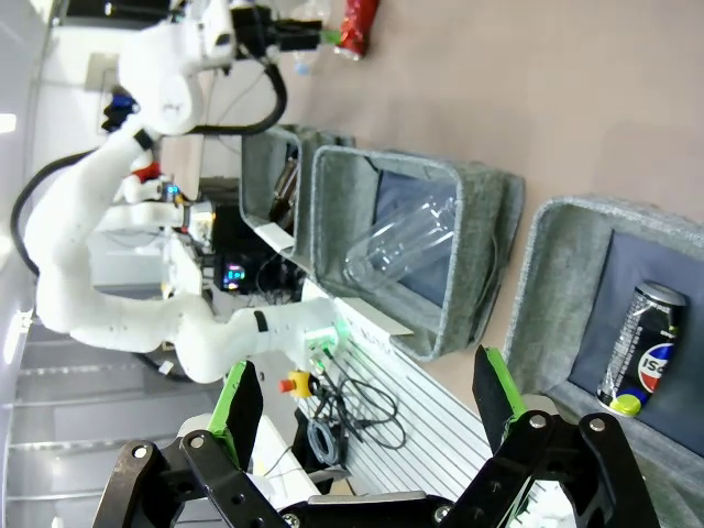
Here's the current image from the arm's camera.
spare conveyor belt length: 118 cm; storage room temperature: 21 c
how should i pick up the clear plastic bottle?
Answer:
gently, so it doesn't crush
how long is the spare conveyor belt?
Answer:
118 cm
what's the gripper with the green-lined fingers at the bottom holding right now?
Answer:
nothing, it's empty
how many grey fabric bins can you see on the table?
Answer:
there are three grey fabric bins.
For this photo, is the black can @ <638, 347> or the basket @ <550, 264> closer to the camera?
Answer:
The black can
